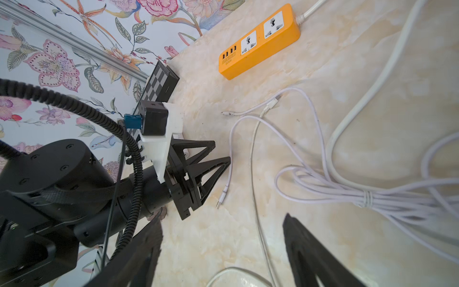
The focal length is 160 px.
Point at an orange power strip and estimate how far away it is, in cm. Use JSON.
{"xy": [276, 33], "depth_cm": 26.0}
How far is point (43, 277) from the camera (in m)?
0.156
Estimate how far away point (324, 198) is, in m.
0.187
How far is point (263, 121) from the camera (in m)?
0.265
